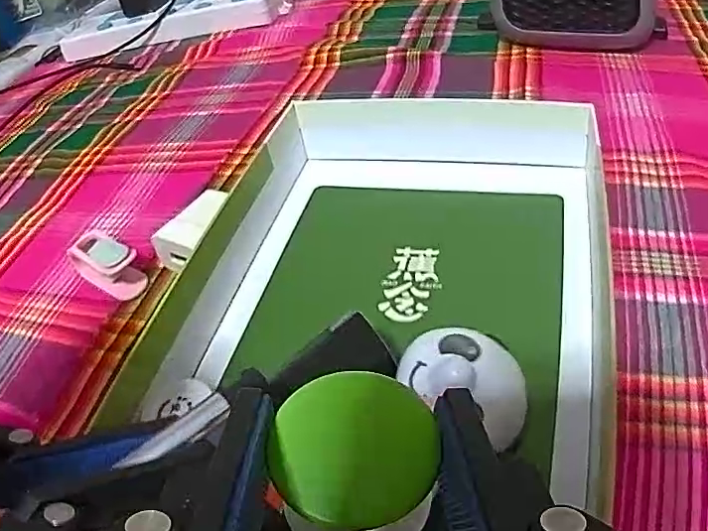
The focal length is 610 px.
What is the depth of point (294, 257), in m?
0.262
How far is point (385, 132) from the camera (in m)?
0.292
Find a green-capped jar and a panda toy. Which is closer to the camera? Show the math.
Green-capped jar: at (355, 463), depth ≈ 10.7 cm
Panda toy: at (466, 371), depth ≈ 17.5 cm
Depths: 10.7 < 17.5
Answer: green-capped jar
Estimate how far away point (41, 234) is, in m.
0.328
